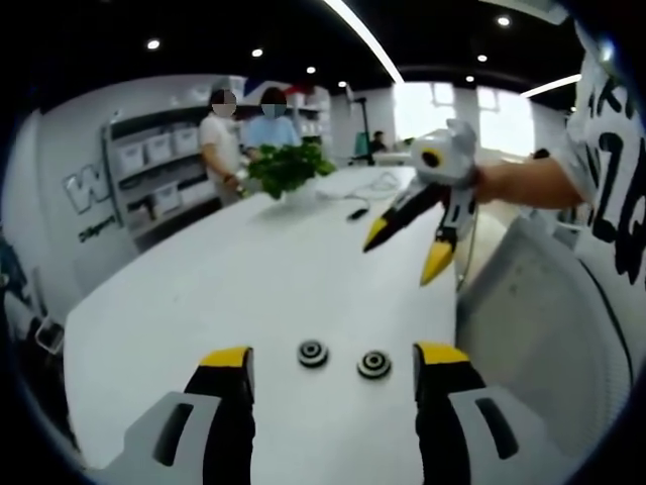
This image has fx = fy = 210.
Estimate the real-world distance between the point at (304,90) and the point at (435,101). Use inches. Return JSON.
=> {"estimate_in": 120.9}
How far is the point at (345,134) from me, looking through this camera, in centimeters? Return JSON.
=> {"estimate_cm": 472.9}
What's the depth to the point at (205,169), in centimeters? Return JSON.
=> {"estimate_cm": 243.6}
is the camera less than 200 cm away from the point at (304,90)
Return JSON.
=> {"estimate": false}
